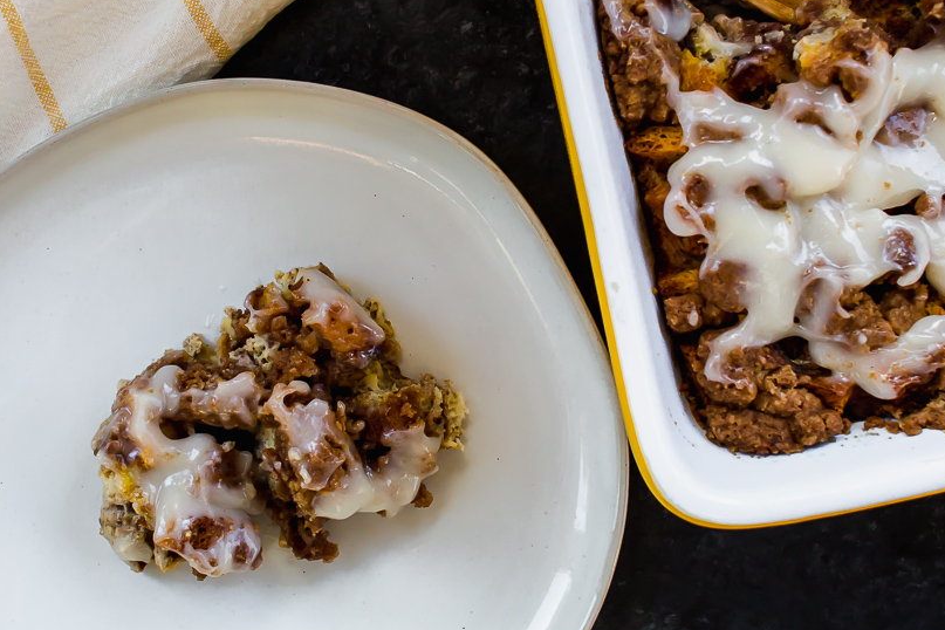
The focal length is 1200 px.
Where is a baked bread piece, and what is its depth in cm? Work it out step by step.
Pixel: (269, 431)
Edge pixels: (101, 509), (450, 383)
Span in the image = √((450 − 101)² + (509 − 383)²) = 371 px
True span ≈ 10.0 cm
Distance from the camera = focal length × true span ÷ span in the image = 1200 × 10.0 ÷ 371 = 32.3 cm
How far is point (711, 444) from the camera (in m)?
0.292
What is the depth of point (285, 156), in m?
0.349
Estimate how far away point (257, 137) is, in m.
0.349
